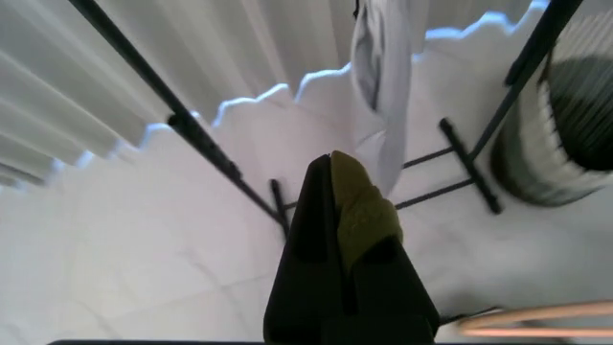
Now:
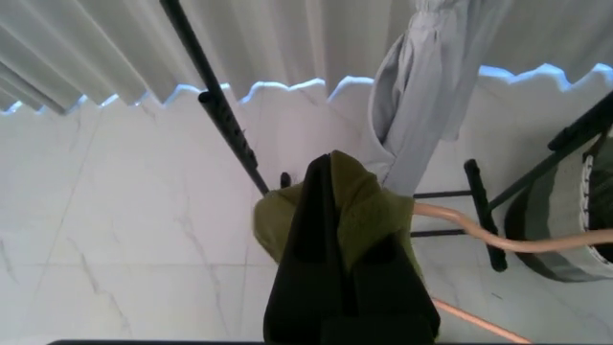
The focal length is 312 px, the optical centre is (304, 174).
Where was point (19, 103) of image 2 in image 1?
out of view
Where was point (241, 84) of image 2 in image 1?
[209, 109]
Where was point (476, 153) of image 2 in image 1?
[446, 111]
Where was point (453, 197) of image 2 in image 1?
[437, 158]
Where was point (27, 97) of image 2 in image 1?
[1, 176]
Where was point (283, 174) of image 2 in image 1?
[272, 182]
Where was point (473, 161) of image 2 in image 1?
[445, 120]
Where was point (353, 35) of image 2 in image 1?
[301, 33]
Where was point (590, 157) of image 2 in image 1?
[544, 83]
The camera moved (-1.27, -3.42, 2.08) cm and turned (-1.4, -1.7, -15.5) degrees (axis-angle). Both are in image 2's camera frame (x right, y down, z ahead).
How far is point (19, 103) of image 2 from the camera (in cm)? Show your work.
In image 1: out of view, so can't triangulate
Depth by eye ≈ 160.0 cm
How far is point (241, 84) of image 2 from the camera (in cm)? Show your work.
In image 1: (209, 109)
Lens distortion: small
Without the rotation = (209, 109) rotated by (1.4, 1.7, 15.5) degrees = (240, 80)
Parallax in y = 80 − 84 = -4 px, too small to triangulate
Depth by eye ≈ 143.8 cm
